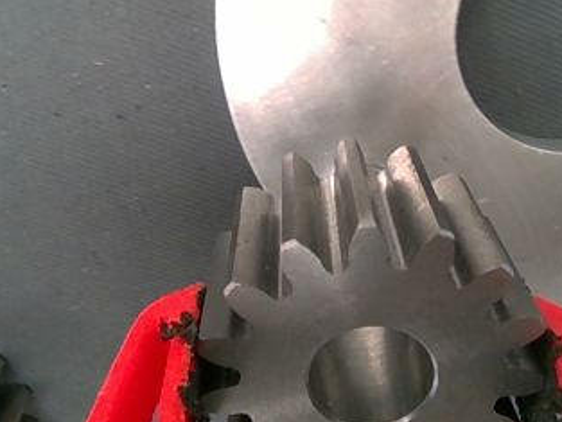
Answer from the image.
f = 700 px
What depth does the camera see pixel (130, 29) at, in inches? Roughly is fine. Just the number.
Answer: 5
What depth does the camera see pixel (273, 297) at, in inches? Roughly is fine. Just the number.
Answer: 3
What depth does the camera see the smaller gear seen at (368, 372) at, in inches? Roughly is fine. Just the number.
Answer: 4
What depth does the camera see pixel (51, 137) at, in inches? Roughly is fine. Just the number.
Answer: 6
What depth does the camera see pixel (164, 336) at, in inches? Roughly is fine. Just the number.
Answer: 3
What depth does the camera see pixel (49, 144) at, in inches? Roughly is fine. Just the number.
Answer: 6
